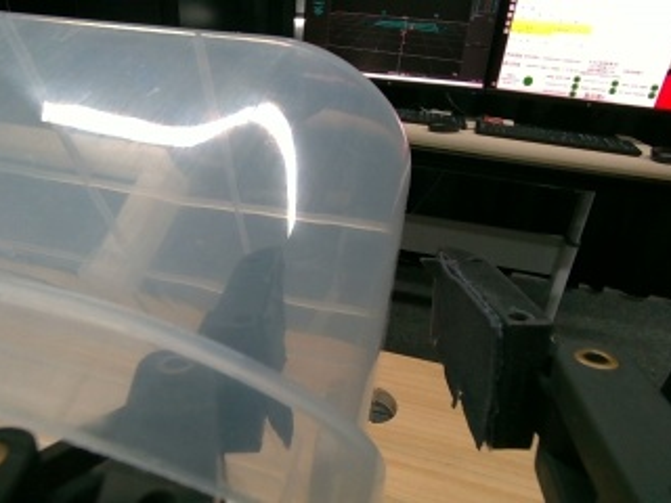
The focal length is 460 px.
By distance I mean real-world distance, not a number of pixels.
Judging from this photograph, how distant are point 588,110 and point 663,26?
27.4cm

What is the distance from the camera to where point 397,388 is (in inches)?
17.59

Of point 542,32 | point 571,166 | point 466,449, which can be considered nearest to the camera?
point 466,449

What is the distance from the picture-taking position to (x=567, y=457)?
70 millimetres

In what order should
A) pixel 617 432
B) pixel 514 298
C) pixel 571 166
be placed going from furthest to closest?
pixel 571 166
pixel 514 298
pixel 617 432

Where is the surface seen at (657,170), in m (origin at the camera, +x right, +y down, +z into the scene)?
(0.751, -0.189, 1.080)

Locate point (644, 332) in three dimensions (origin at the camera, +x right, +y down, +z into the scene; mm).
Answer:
(1234, 323, 1842)

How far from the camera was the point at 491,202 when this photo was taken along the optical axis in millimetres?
1933

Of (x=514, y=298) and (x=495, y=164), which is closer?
(x=514, y=298)

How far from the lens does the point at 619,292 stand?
2.11 m

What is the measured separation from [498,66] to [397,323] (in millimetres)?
943

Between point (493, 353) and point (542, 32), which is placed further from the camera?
point (542, 32)

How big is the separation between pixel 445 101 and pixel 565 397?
1601 mm

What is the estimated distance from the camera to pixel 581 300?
79.80 inches

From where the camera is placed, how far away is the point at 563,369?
0.07m

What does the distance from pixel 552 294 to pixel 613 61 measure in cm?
77.7

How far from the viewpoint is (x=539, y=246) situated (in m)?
1.65

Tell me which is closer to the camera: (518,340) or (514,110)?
(518,340)

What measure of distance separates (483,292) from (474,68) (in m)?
1.56

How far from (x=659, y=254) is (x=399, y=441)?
2.11 meters

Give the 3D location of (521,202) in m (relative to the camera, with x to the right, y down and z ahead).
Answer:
(0.771, -0.205, 1.917)

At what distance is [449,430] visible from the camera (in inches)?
15.90

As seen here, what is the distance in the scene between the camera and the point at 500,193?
1913mm
